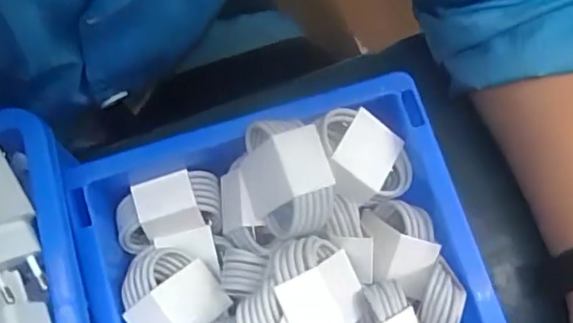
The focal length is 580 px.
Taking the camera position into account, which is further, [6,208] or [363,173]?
[363,173]

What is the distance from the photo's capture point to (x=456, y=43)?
368mm

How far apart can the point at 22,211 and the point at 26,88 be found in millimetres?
72

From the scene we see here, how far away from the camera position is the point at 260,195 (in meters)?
0.325

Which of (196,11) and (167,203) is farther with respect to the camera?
(167,203)

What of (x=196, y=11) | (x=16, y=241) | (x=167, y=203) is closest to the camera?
(x=16, y=241)

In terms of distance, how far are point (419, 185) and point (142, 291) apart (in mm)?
168

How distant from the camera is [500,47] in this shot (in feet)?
1.163

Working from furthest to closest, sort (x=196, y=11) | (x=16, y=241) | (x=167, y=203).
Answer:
(x=167, y=203)
(x=196, y=11)
(x=16, y=241)

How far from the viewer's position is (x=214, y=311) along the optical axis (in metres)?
0.321

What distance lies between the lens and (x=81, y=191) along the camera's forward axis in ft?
1.062

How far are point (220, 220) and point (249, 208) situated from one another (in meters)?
0.032

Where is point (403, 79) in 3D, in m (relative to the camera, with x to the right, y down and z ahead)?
(0.068, -0.048, 0.339)

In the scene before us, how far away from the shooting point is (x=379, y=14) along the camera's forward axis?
911 mm

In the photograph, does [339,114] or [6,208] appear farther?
[339,114]

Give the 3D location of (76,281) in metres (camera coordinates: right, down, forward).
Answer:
(-0.107, 0.061, 0.292)

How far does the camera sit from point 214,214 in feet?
1.156

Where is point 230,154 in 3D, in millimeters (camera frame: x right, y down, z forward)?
(-34, -4, 352)

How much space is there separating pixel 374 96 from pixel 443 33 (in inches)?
3.17

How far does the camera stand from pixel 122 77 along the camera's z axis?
348 millimetres

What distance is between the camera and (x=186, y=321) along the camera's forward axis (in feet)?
1.005

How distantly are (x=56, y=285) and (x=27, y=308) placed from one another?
0.055 feet

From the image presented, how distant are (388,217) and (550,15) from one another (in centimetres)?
15.5
